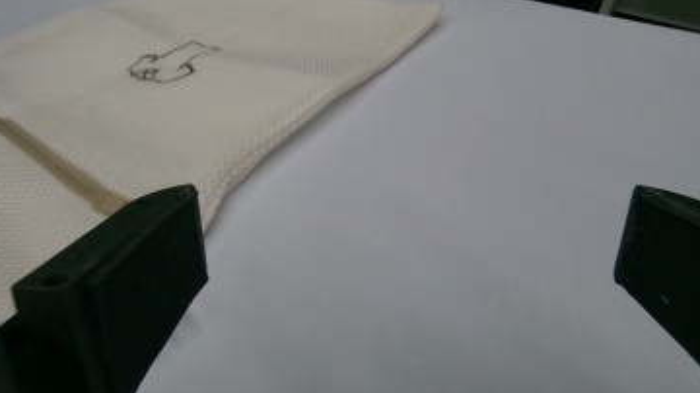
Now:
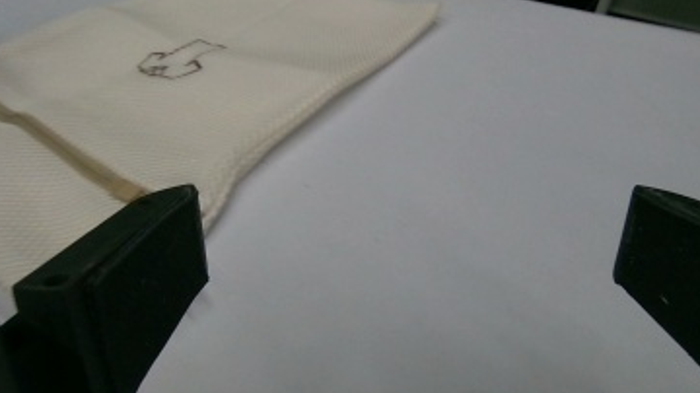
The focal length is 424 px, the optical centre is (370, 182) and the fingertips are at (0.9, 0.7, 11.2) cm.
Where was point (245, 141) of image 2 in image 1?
[237, 150]
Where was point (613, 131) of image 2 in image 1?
[620, 137]
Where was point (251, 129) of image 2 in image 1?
[244, 137]
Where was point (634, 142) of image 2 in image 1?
[642, 148]
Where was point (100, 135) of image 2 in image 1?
[85, 142]
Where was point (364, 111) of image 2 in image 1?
[363, 117]
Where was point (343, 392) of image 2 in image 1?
out of view
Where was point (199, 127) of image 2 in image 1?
[190, 134]
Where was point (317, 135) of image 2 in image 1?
[314, 142]
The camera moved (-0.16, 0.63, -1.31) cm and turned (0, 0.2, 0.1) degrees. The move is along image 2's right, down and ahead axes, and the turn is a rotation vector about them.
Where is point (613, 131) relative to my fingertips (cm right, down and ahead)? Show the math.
Same point in image 1: (620, 137)
Lens distortion: small
Corrected for the turn = (620, 137) rotated by (0, -0.2, -0.1) degrees = (618, 137)
Parallax in y = 137 - 131 = 6 px, too small to triangulate
Depth ~ 26.7 cm
Right of the camera = (x - centre x) * depth / focal length = (613 - 370) * 26.7 / 424 = 15.3 cm
Down from the camera = (y - centre y) * depth / focal length = (131 - 182) * 26.7 / 424 = -3.2 cm
From the fingertips = (right, down, depth) - fingertips = (15.3, -3.2, 26.7) - (0.9, 0.7, 11.2) = (14.4, -3.9, 15.5) cm
Is that point where the fingertips would close? no
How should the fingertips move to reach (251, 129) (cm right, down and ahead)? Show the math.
Same point in image 1: (244, 137)
Lens distortion: small
Corrected for the turn = (244, 137) rotated by (0, -0.2, -0.1) degrees = (242, 137)
Parallax in x = 242 - 251 = -9 px, too small to triangulate
Depth ~ 26.7 cm
Right of the camera = (x - centre x) * depth / focal length = (251 - 370) * 26.7 / 424 = -7.5 cm
Down from the camera = (y - centre y) * depth / focal length = (129 - 182) * 26.7 / 424 = -3.3 cm
From the fingertips = (right, down, depth) - fingertips = (-7.5, -3.3, 26.7) - (0.9, 0.7, 11.2) = (-8.4, -4.0, 15.5) cm
Is that point where the fingertips would close? no
